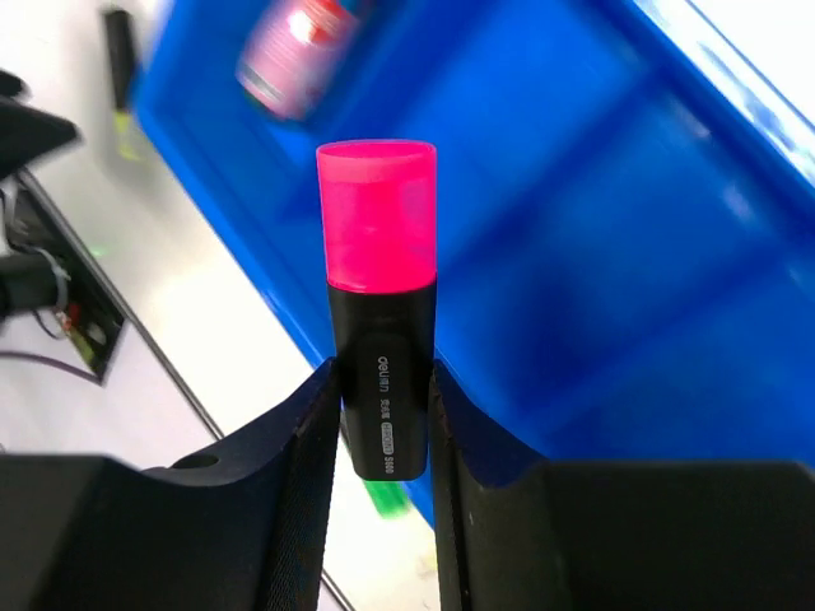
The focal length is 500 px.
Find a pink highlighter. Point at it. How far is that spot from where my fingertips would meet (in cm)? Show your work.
Where the fingertips would meet: at (386, 368), depth ~ 14.9 cm
Pink highlighter: at (377, 183), depth ~ 10.4 cm
Forward = object depth - fingertip depth = 10.4 - 14.9 = -4.5 cm
Right of the fingertips ~ 0.0 cm
Down from the fingertips ~ -4.3 cm
Straight-line distance = sqrt(forward**2 + right**2 + down**2) = sqrt((-4.5)**2 + 0.0**2 + (-4.3)**2) = 6.2 cm
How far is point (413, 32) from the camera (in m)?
0.21
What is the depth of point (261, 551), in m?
0.06
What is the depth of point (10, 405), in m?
0.73
